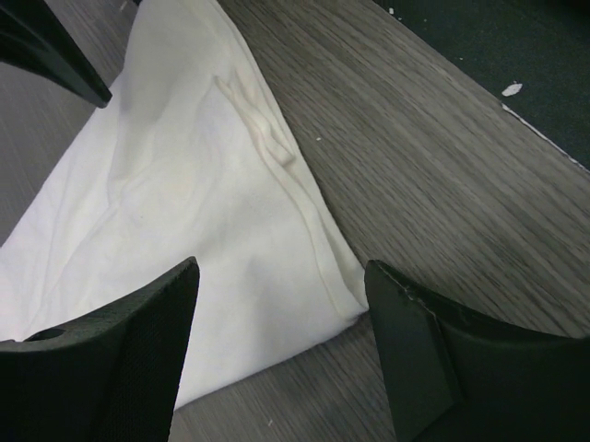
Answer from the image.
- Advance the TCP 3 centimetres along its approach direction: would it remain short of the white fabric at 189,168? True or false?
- true
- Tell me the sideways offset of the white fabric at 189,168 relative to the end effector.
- left: 5.6 centimetres
